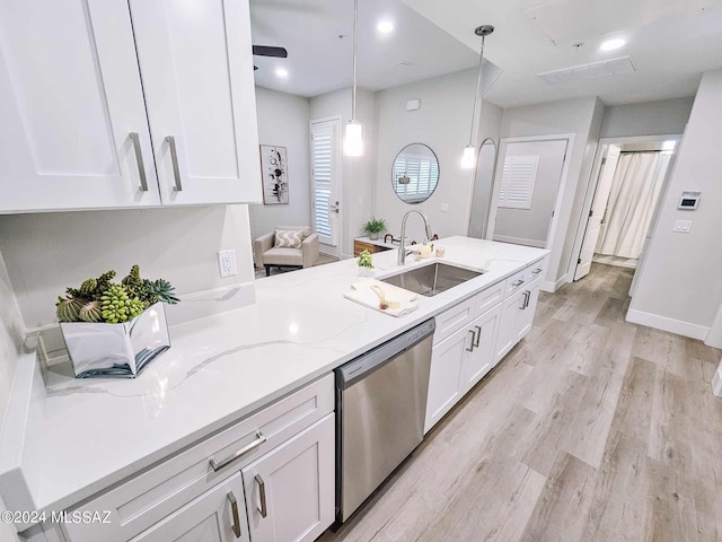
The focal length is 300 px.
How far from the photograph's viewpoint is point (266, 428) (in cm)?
89

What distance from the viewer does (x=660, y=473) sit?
5.37 ft

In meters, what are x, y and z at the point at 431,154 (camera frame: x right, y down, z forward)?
(0.99, -1.64, 4.15)

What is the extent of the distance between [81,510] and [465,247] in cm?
277

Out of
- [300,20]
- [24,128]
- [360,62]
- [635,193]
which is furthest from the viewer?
[635,193]

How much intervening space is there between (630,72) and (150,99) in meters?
3.82

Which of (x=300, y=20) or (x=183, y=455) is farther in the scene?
(x=300, y=20)

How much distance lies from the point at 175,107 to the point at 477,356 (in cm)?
205

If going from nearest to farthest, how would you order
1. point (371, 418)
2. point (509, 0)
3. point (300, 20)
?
point (371, 418), point (509, 0), point (300, 20)

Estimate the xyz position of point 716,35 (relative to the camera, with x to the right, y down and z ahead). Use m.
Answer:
(2.41, -1.59, 2.00)

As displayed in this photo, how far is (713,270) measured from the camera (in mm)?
2873

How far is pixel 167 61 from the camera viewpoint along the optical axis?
810 millimetres

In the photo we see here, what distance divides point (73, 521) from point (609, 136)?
18.3 ft

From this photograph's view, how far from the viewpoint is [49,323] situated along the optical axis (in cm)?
96

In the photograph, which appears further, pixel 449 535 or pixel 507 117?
pixel 507 117

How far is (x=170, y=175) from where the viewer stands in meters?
0.86

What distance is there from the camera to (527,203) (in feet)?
18.6

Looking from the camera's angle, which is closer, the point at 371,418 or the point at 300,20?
the point at 371,418

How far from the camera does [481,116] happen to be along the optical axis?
144 inches

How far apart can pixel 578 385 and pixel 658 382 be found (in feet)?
2.27

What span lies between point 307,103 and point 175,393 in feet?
18.3

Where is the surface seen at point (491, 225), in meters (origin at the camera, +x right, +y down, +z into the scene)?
(1.96, -0.69, 4.45)

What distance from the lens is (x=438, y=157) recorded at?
4.09m
